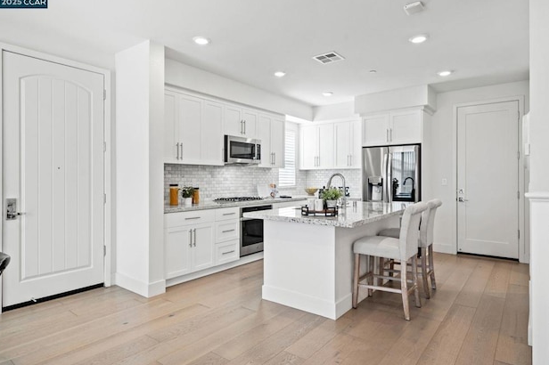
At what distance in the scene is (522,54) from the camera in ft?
12.6

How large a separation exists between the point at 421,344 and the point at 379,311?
2.09 ft

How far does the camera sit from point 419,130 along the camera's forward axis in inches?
207

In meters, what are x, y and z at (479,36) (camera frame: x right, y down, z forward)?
(2.04, -1.46, 3.34)

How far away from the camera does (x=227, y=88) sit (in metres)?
4.81

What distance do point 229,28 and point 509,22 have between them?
2572mm

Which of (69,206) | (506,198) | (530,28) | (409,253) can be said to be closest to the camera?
(530,28)

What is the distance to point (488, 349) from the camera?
2360 mm

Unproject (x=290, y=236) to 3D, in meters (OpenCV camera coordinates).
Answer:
(0.15, 0.51, 3.19)

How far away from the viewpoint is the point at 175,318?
2.92 m

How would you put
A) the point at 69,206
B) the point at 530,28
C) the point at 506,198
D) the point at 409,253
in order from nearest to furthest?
the point at 530,28 < the point at 409,253 < the point at 69,206 < the point at 506,198

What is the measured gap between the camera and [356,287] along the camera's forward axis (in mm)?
3104

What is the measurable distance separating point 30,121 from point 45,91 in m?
0.34

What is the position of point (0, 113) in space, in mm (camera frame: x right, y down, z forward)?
(-2441, -615, 3025)

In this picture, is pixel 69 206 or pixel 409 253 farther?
pixel 69 206

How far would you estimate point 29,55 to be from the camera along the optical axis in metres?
3.21

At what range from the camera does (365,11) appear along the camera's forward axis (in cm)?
286

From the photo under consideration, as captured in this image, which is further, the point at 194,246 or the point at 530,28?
the point at 194,246

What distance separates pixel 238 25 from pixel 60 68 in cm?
188

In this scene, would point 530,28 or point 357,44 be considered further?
point 357,44

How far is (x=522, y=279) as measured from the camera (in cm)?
402

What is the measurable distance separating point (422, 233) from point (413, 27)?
2009 mm

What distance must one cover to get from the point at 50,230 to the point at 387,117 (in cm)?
490
